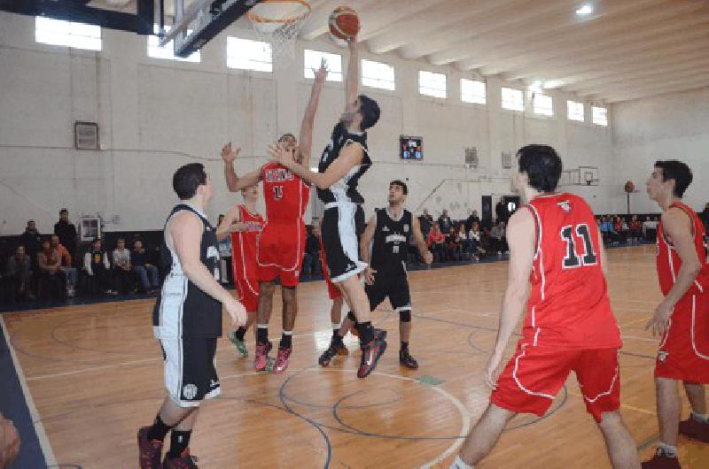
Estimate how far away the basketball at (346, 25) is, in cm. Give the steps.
Edge pixels: (344, 6), (344, 40)
Real span ~ 32.6 cm
Span in the image = 40 - 6 = 34 px
Focal length ~ 540 px
Depth = focal length * real span / span in the image = 540 * 32.6 / 34 = 517.8 cm
